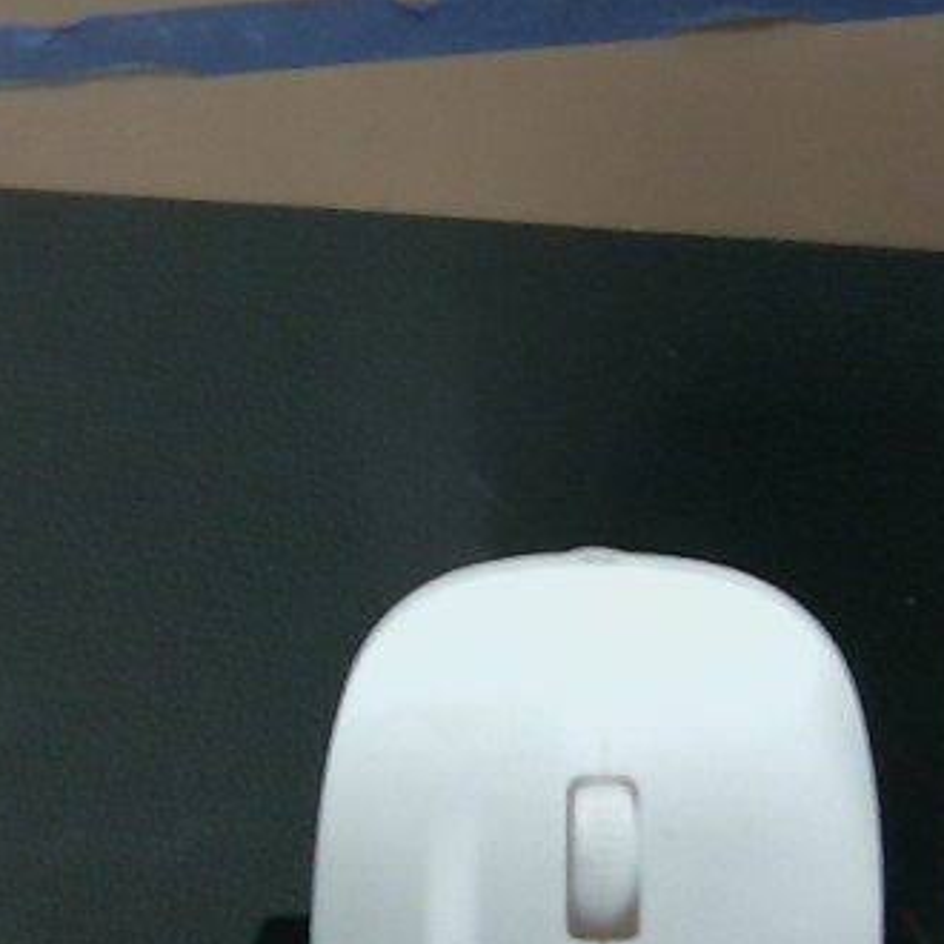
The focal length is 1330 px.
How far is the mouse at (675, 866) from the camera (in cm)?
13.2
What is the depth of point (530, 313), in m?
0.195
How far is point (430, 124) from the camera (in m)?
0.193
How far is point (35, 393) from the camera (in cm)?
19.4
